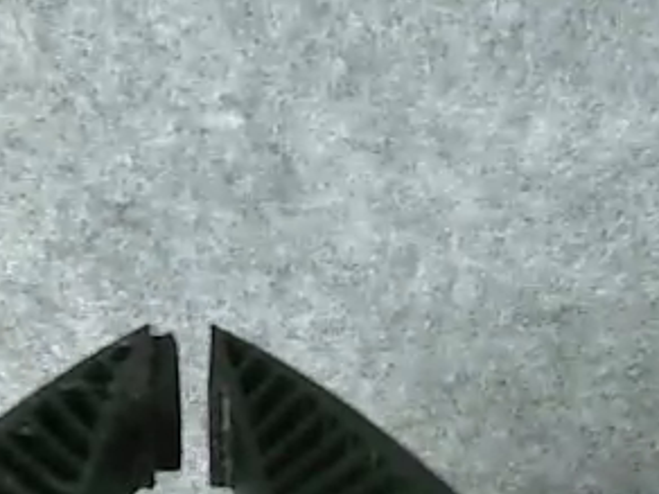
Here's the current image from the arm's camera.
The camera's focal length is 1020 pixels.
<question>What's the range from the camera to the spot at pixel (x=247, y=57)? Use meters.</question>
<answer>0.182</answer>
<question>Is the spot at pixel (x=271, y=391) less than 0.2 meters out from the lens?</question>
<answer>yes</answer>
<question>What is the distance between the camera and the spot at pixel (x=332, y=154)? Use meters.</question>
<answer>0.192</answer>
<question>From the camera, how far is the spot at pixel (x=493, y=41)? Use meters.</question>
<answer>0.183</answer>
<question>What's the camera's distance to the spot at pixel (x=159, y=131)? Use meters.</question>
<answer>0.188</answer>
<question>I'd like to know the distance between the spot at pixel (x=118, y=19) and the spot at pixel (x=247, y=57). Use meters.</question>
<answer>0.024</answer>
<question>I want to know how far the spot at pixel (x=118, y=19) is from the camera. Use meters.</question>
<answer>0.177</answer>
